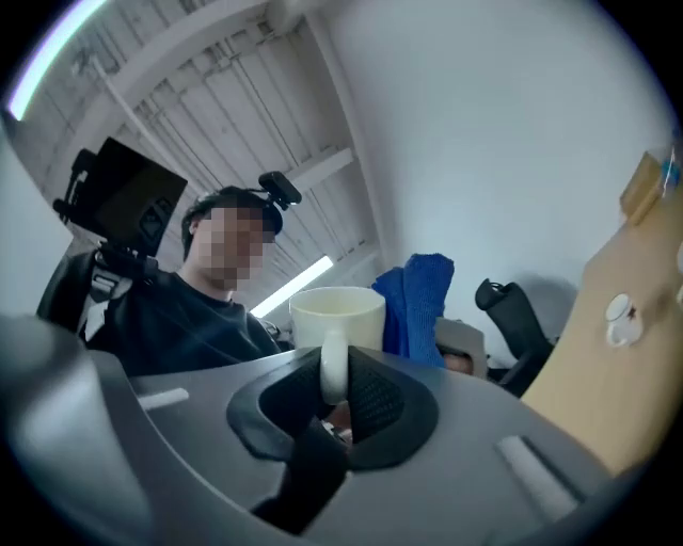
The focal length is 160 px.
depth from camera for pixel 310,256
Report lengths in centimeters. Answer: 239
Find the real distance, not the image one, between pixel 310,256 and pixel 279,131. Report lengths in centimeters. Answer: 164
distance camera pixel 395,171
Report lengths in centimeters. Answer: 122
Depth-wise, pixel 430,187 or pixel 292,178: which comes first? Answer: pixel 430,187
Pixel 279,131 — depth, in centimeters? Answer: 120
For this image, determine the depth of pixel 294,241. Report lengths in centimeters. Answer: 209
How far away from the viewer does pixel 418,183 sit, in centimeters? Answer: 111
